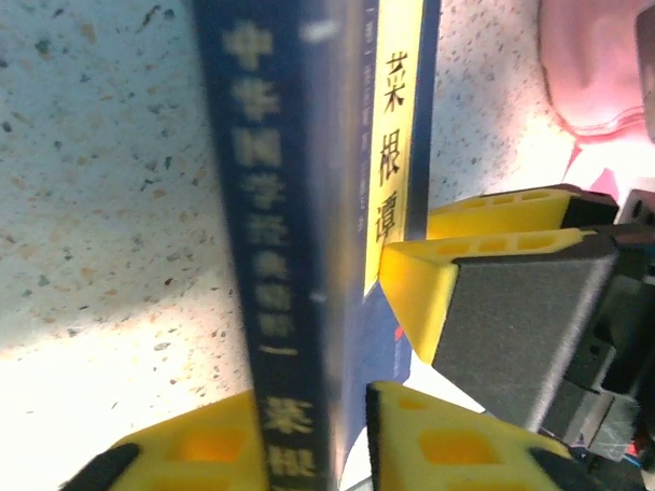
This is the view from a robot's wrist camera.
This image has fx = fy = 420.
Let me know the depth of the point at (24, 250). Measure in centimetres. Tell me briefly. Close to 8.6 cm.
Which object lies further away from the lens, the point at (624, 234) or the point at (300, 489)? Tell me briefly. The point at (624, 234) is further.
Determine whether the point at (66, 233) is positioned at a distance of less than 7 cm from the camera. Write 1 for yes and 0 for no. 0
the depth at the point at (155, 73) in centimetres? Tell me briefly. About 9.0 cm.
